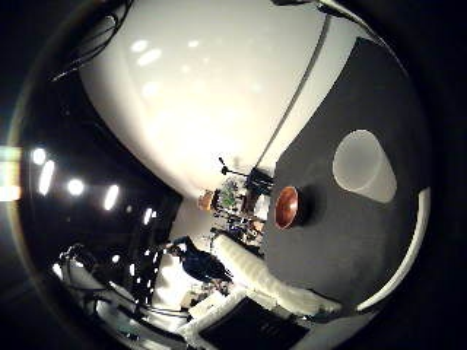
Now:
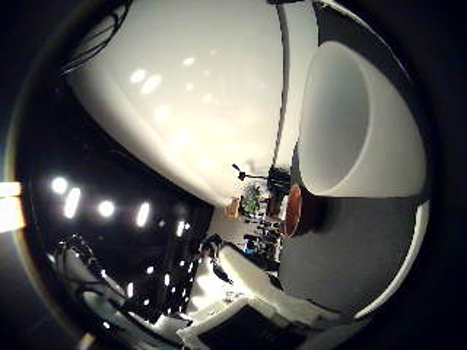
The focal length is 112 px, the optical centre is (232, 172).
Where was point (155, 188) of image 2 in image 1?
[126, 170]
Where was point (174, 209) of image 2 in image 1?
[143, 195]
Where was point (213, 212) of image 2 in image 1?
[181, 202]
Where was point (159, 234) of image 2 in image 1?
[126, 220]
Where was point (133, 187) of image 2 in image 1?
[104, 166]
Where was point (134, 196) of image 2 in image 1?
[105, 176]
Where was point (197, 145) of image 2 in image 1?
[186, 131]
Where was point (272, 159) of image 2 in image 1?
[257, 160]
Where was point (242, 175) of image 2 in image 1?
[225, 170]
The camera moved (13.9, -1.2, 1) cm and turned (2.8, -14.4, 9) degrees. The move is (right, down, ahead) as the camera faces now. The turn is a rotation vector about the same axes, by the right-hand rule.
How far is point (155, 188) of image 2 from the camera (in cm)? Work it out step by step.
Same point in image 1: (126, 170)
Lens distortion: too large to triangulate
Depth by eye ≈ 354.1 cm
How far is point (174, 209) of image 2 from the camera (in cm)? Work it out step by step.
Same point in image 1: (143, 195)
Lens distortion: too large to triangulate
Depth by eye ≈ 431.1 cm
